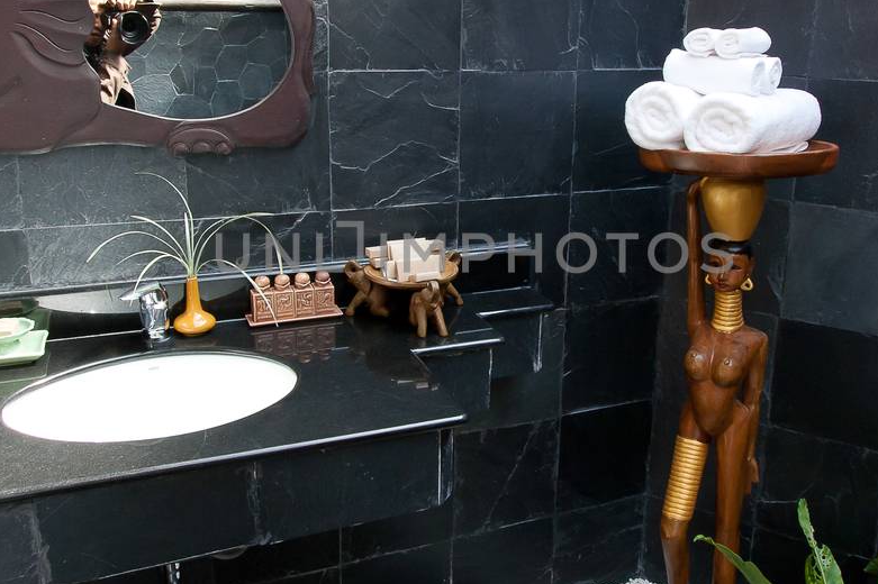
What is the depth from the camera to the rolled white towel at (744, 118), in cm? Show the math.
Edge pixels: (683, 131), (821, 117)
Real span across the line of sight ≈ 28.4 cm
Span in the image = √((821 - 683)² + (131 - 117)²) = 139 px
Focal length ≈ 870 px
Depth = focal length × real span / span in the image = 870 × 28.4 / 139 = 177.8 cm
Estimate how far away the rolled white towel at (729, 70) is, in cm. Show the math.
Edge pixels: (662, 69), (781, 78)
Real span across the line of sight ≈ 25.0 cm
Span in the image = √((781 - 662)² + (78 - 69)²) = 119 px
Depth = focal length × real span / span in the image = 870 × 25.0 / 119 = 182.8 cm
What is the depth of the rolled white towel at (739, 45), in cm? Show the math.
Edge pixels: (715, 44), (771, 42)
Real span across the line of sight ≈ 11.7 cm
Span in the image = √((771 - 715)² + (44 - 42)²) = 56 px
Depth = focal length × real span / span in the image = 870 × 11.7 / 56 = 181.8 cm
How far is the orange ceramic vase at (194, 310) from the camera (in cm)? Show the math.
Edge pixels: (194, 276), (194, 337)
Real span across the line of sight ≈ 14.3 cm
Span in the image = 337 - 276 = 61 px
Depth = focal length × real span / span in the image = 870 × 14.3 / 61 = 204.0 cm
